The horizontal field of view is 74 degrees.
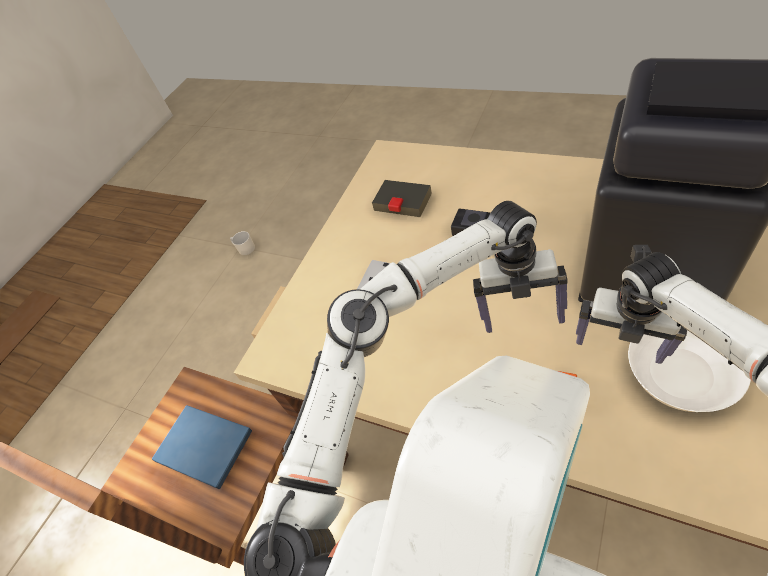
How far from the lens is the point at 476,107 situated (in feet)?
10.455

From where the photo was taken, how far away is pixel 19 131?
9.648ft

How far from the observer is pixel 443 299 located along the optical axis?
1.368 m

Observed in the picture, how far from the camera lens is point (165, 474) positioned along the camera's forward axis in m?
1.551

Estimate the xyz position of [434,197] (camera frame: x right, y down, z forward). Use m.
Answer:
(0.161, -0.289, 1.621)

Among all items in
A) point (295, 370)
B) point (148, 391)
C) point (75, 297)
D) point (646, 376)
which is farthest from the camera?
point (75, 297)

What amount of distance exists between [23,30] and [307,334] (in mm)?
2825

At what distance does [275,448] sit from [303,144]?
7.508 feet

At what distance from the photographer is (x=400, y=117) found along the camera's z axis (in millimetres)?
3284

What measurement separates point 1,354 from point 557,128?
3.260 m

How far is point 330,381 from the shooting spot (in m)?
0.678

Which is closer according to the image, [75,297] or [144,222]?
[75,297]

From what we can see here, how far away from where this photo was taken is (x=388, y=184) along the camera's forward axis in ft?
5.414

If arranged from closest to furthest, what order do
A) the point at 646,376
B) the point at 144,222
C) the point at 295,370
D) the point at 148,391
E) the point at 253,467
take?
the point at 646,376
the point at 295,370
the point at 253,467
the point at 148,391
the point at 144,222

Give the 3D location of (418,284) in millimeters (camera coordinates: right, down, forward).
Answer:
(50, -5, 740)

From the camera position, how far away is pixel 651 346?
1.154 meters

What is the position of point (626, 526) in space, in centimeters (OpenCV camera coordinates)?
(78.1, 76.8, 163.5)

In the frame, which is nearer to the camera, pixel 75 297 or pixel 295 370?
pixel 295 370

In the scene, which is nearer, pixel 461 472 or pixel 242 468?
pixel 461 472

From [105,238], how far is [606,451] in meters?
3.052

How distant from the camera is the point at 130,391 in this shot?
93.03 inches

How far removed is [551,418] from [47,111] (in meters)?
3.684

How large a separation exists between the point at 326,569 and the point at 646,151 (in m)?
0.846
